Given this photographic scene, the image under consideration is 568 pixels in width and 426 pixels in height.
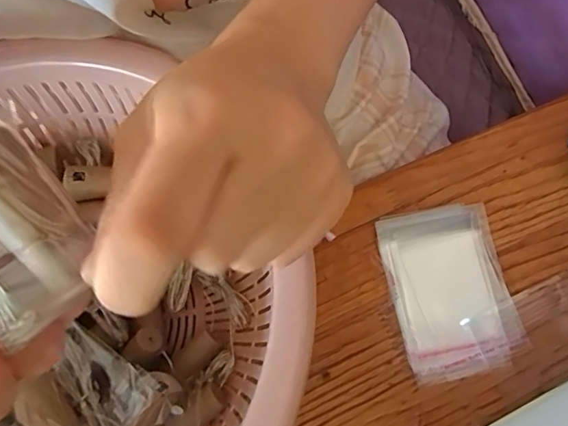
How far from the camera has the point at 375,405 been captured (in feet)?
1.02

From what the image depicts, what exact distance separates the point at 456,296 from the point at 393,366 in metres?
0.06

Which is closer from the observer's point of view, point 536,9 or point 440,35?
point 536,9

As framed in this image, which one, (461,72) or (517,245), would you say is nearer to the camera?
(517,245)

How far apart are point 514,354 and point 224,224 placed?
9.96 inches

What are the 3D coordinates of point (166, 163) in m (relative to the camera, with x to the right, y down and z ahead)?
(-0.029, -0.013, 0.123)

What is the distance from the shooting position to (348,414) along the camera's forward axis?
0.31 meters

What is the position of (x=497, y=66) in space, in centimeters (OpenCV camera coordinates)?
(21.3, -14.6, 45.2)

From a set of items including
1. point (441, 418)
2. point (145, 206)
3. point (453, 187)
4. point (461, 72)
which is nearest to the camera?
point (145, 206)

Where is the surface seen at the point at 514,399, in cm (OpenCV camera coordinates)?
(14.7, 11.8, 30.2)

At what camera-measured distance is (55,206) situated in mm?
143

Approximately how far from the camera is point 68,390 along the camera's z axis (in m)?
0.25

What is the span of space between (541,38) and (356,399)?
12.83 inches

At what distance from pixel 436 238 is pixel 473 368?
85 mm

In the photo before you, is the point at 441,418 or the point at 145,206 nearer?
the point at 145,206

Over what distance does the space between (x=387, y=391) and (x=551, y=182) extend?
0.18 meters

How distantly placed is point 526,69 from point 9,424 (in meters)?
0.45

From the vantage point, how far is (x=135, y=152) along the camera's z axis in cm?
15.0

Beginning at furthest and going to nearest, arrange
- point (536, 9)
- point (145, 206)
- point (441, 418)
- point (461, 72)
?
1. point (461, 72)
2. point (536, 9)
3. point (441, 418)
4. point (145, 206)

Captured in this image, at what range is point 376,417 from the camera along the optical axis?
309mm

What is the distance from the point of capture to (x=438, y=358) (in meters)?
0.31

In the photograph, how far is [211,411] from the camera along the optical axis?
27.2cm

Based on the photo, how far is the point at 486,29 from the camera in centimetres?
44.4
